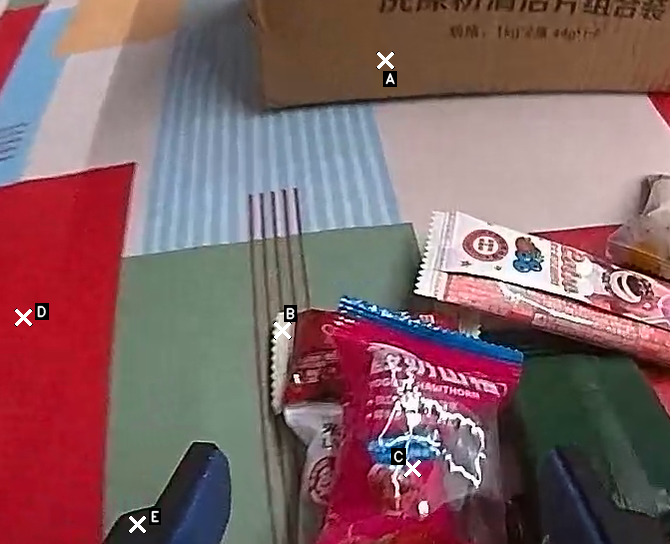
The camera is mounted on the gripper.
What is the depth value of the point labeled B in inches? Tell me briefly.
Somewhere near 7.5 inches.
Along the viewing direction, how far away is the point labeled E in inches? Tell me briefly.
The depth is 3.5 inches.
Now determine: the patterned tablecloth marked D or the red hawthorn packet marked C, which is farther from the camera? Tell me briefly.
The patterned tablecloth is the more distant one.
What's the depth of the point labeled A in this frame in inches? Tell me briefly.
Depth: 9.9 inches.
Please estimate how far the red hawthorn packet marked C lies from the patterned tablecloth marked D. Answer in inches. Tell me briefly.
Best guess: 6.1 inches.
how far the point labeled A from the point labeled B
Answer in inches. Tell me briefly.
I'd say 5.1 inches.
